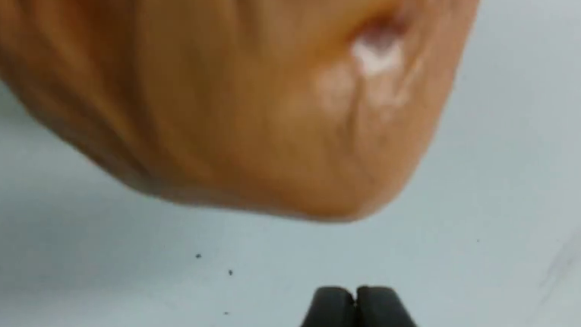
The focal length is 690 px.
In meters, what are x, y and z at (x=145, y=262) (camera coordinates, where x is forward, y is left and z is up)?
(0.148, 0.031, -0.021)

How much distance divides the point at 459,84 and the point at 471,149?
0.056 feet

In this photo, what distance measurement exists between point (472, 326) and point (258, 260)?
65mm

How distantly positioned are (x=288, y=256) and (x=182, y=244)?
24mm

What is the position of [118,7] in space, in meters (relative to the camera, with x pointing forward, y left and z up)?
(0.079, 0.019, 0.018)

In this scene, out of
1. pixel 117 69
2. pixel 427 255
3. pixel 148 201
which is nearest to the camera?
pixel 117 69

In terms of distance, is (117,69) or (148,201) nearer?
(117,69)

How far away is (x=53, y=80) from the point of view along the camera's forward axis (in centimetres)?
8.5

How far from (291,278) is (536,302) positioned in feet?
0.23

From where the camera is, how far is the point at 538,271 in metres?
0.18

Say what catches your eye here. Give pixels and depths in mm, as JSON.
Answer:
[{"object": "potato", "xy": [213, 34], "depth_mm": 78}]

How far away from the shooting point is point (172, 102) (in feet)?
0.27

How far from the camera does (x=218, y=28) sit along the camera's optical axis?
0.08 m

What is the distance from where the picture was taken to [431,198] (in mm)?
157

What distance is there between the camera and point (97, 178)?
13.6 cm

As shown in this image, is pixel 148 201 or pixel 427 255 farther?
pixel 427 255

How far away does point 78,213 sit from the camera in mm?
139

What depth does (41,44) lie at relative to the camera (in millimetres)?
83
